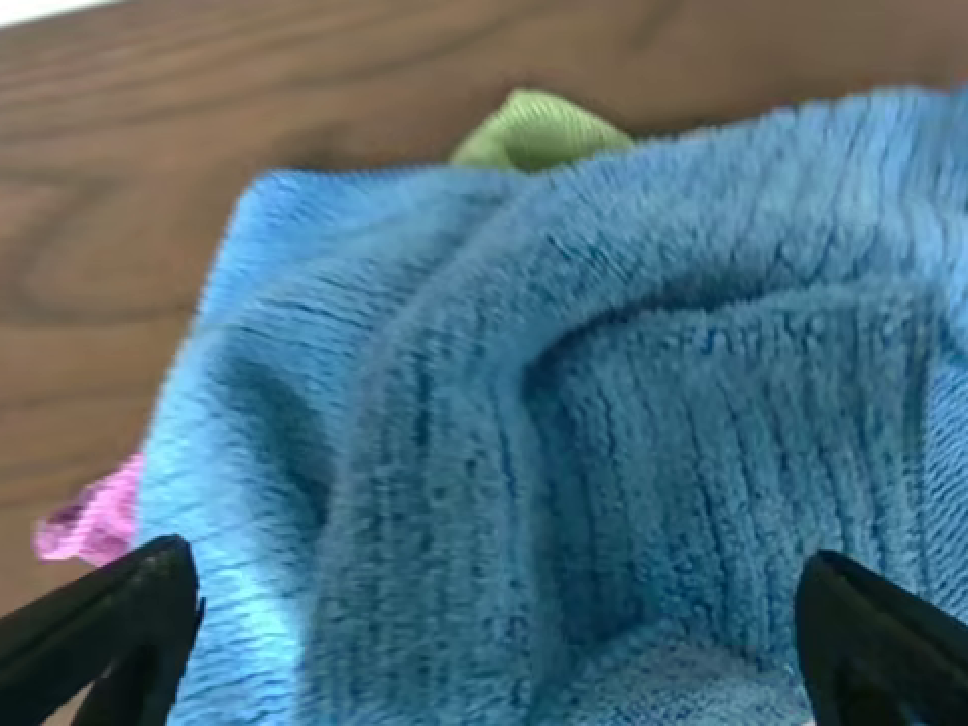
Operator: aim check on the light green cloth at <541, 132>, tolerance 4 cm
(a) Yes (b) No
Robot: (b)
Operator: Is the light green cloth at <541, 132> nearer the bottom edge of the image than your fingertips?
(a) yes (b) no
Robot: (b)
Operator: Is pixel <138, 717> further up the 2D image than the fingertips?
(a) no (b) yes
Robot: (a)
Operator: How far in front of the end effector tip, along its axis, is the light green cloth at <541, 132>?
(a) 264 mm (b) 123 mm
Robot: (b)
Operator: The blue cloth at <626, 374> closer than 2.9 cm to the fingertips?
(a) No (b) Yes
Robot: (a)
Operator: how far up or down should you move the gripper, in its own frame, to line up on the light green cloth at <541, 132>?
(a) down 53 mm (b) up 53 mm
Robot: (b)
